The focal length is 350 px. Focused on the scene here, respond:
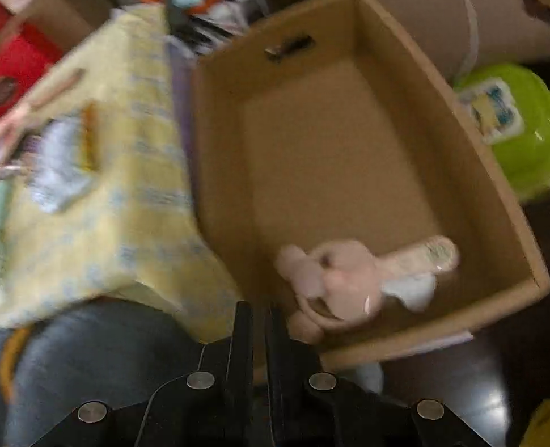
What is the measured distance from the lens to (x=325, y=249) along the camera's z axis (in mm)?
348

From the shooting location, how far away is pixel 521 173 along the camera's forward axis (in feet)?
1.395

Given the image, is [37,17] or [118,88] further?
[37,17]

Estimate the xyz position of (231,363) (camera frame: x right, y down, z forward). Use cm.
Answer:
(-1.1, 3.8, 8.8)

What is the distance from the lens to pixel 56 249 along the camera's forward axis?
9.52 inches

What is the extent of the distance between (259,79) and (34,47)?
0.596 meters

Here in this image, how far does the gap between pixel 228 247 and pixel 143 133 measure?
12.4 cm

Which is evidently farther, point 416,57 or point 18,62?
point 18,62

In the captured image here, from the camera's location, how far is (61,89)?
360mm

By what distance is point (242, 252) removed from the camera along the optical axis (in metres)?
0.338

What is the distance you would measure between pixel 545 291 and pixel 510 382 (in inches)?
21.52

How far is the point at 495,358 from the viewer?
0.572 metres

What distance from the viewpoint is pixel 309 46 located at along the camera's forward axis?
0.427m

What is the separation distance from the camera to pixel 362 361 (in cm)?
21.4

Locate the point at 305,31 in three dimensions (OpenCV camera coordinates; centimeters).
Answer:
(4.3, -24.8, 40.4)

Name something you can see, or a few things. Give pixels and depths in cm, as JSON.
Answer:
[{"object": "pink plush toy", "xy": [329, 280], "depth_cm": 31.8}, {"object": "cardboard box", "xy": [478, 150], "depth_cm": 23.6}]

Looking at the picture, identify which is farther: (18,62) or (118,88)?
(18,62)

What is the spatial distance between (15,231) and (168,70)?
0.236m
